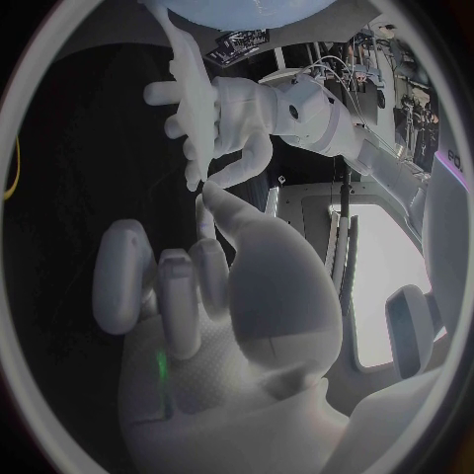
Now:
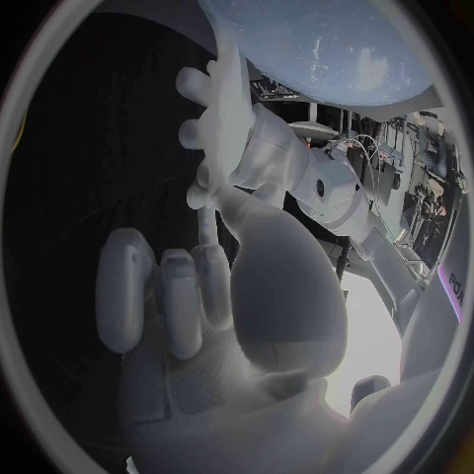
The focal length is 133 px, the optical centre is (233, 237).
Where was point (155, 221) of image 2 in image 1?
[157, 224]
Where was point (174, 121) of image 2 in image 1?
[147, 125]
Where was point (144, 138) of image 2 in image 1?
[124, 153]
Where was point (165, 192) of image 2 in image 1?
[158, 193]
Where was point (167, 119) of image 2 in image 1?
[140, 126]
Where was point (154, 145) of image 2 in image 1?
[135, 155]
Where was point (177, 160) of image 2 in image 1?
[161, 159]
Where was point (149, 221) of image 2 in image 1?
[152, 226]
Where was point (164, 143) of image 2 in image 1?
[144, 149]
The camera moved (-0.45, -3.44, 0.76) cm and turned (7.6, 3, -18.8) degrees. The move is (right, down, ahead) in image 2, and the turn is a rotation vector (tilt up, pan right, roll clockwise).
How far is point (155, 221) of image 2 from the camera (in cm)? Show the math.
Match in image 1: (157, 224)
Lens distortion: too large to triangulate
Depth by eye ≈ 51.9 cm
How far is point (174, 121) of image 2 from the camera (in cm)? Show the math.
Match in image 1: (147, 125)
Lens distortion: too large to triangulate
Depth by eye ≈ 45.6 cm
